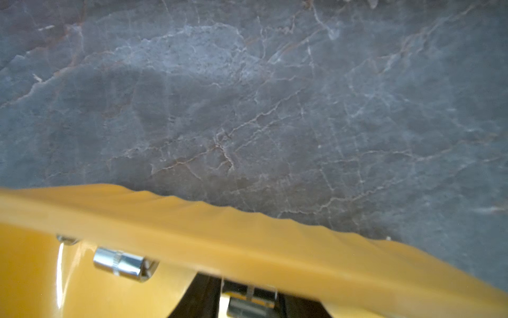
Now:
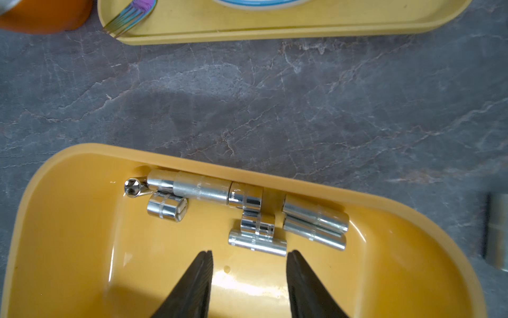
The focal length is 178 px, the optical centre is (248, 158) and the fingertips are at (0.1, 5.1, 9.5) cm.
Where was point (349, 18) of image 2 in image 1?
out of view
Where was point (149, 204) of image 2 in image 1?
[98, 252]
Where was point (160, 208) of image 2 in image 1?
[115, 261]
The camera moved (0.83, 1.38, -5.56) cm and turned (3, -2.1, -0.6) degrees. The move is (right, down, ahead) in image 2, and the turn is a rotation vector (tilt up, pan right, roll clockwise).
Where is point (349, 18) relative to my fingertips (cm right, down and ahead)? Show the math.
Same point in image 1: out of view, so can't triangulate
Depth ~ 14.4 cm
Right of the camera ~ 8.2 cm
Down from the camera ~ -10.6 cm
Offset = (right, down, depth) - fingertips = (8.2, -10.6, 14.4) - (0.1, 5.1, 9.5) = (8.1, -15.7, 4.9) cm
Between the fingers? no
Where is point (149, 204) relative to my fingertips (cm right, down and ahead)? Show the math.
Same point in image 1: (98, 252)
Lens distortion: small
With the camera's turn undone = (98, 252) rotated by (-3, 2.1, 0.6) degrees = (104, 260)
Disparity in y = 260 - 204 = 56 px
Pixels from centre = 260 - 158 = 102 px
Depth = (focal length * move down - pixels from centre * move ahead) / disparity = (178 * 1.38 - 102 * (-5.56)) / 56 = (245.64 - (-567.12)) / 56 = 812.76 / 56 = 14.5 cm
Right of the camera ~ -8.1 cm
Down from the camera ~ 3.5 cm
Offset = (right, down, depth) - fingertips = (-8.1, 3.5, 14.5) - (0.1, 5.1, 9.5) = (-8.2, -1.6, 5.0) cm
Between the fingers? no
